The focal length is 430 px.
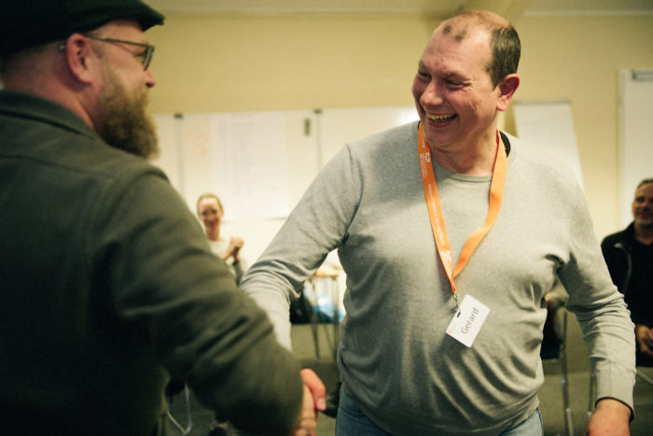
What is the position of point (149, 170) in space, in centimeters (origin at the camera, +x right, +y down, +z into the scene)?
(-24, -6, 57)

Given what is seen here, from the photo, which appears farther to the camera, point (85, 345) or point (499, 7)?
point (499, 7)

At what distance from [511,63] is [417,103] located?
25 cm

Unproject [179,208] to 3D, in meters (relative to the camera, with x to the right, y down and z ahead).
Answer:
(-0.20, -0.01, 0.57)

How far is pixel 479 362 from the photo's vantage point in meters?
0.92

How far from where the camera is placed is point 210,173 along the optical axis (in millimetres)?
4297

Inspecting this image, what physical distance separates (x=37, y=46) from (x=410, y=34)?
4.48 metres

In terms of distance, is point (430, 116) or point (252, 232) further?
point (252, 232)

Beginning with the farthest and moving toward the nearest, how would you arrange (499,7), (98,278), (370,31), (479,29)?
(370,31) > (499,7) > (479,29) > (98,278)

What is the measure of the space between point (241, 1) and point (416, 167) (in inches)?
151

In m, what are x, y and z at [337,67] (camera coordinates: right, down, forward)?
(0.11, -1.57, 4.46)

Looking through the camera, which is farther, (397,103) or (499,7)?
(397,103)

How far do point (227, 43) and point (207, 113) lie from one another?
754mm

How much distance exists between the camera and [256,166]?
433 centimetres

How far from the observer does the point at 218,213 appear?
3.76 m

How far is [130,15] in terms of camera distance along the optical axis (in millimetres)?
667

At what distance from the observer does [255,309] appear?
0.59 metres

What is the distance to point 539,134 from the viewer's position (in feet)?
14.4

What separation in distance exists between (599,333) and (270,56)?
4077mm

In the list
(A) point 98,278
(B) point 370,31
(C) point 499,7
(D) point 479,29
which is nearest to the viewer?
(A) point 98,278

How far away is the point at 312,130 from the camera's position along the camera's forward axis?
4371 millimetres

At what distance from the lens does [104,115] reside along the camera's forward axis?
0.67 m

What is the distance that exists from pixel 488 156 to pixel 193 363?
2.76 ft
